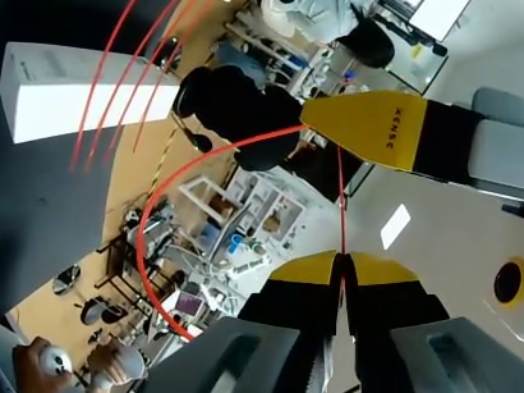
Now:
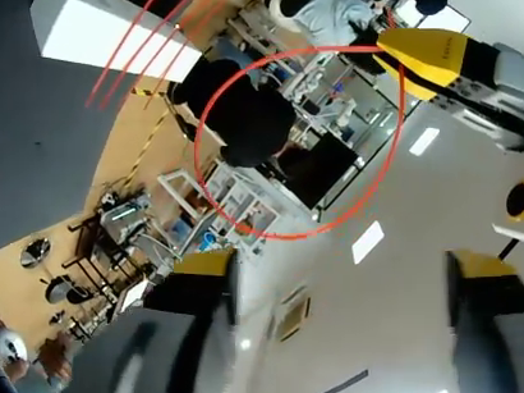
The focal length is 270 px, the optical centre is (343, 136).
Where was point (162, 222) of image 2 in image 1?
[189, 229]
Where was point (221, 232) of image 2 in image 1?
[249, 231]
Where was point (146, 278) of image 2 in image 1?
[178, 288]
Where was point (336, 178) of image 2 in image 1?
[358, 164]
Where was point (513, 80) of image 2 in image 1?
[497, 173]
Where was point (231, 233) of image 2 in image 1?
[260, 231]
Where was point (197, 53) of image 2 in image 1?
[174, 85]
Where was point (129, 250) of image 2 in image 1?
[159, 262]
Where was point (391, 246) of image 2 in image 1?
[419, 229]
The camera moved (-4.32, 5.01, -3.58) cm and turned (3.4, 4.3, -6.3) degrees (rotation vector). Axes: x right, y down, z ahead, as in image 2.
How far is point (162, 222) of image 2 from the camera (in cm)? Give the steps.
In image 1: (189, 229)
Lens distortion: too large to triangulate
Depth by eye ≈ 355.9 cm
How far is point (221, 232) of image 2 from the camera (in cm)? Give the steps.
In image 1: (249, 231)
Lens distortion: too large to triangulate
Depth by eye ≈ 453.7 cm
